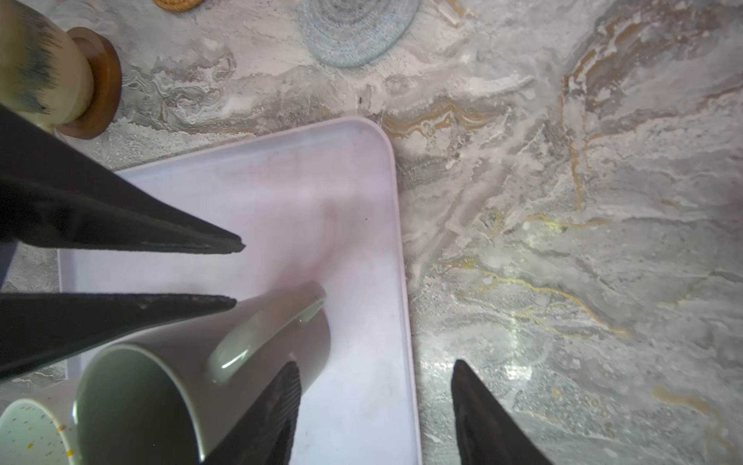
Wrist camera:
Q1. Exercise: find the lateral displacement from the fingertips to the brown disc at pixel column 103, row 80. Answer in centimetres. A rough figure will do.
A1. Left 28 cm

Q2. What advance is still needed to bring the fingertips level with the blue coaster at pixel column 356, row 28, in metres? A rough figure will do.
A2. Approx. 0.18 m

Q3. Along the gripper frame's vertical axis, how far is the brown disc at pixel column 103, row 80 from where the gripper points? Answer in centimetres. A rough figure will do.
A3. Up 9 cm

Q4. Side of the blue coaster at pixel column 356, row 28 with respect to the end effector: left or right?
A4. Left

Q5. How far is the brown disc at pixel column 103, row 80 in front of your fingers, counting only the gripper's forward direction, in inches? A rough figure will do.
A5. Approx. 9 in

